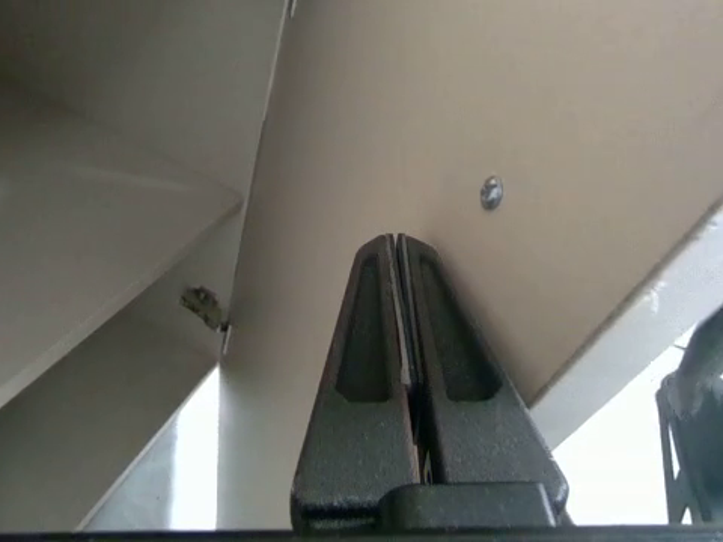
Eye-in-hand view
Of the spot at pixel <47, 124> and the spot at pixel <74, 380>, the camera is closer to the spot at pixel <47, 124>.
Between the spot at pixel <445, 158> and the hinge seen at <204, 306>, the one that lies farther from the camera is the hinge seen at <204, 306>.
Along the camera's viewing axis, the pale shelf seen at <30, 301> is 36.8 centimetres out.
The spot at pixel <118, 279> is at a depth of 41.2 centimetres.
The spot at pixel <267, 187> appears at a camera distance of 47.0 centimetres.
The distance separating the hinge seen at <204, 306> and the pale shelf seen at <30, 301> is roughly 30.9 centimetres.
